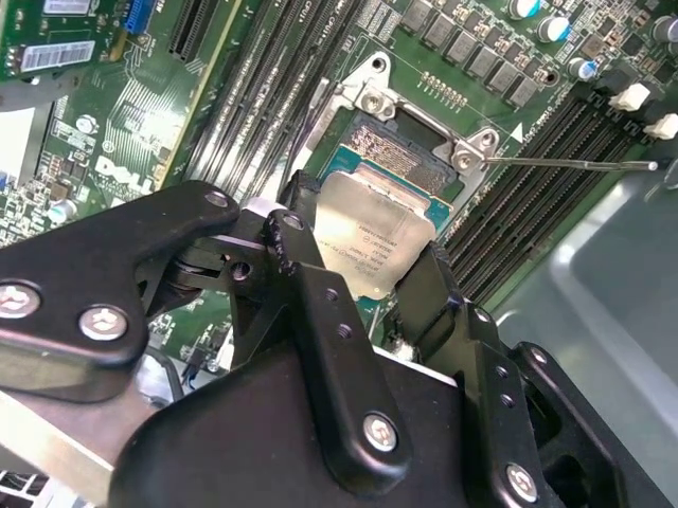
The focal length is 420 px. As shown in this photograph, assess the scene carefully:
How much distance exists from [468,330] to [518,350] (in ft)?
0.056

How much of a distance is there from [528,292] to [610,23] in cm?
11.9

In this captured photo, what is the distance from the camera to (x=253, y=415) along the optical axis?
64mm

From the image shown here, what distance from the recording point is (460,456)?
0.252 ft

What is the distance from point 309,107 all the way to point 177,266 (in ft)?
0.326

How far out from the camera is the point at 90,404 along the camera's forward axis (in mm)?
61

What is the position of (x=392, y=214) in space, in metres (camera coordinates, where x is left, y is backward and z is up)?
(-0.019, -0.147, 0.013)

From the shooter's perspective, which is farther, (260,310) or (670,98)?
(670,98)

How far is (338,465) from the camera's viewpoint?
0.198 ft

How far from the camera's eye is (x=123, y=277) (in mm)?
71

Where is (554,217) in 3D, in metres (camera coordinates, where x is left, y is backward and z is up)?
(-0.100, -0.193, 0.016)

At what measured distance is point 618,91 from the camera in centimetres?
15.2

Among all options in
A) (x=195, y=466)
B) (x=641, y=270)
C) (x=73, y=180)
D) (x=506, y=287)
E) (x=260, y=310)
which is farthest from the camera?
(x=506, y=287)

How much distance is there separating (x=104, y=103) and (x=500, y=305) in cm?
20.9

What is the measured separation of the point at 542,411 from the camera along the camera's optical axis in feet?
0.348

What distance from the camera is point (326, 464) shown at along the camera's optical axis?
6.2 centimetres

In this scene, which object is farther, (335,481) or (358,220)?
(358,220)

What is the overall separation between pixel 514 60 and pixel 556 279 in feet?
0.332

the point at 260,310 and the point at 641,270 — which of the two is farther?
the point at 641,270

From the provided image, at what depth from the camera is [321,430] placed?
0.215ft

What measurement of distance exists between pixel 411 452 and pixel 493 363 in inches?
1.67

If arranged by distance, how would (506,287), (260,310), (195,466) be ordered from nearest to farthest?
(195,466)
(260,310)
(506,287)

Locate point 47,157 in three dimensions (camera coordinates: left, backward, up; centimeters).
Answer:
(12.9, -18.4, 4.2)
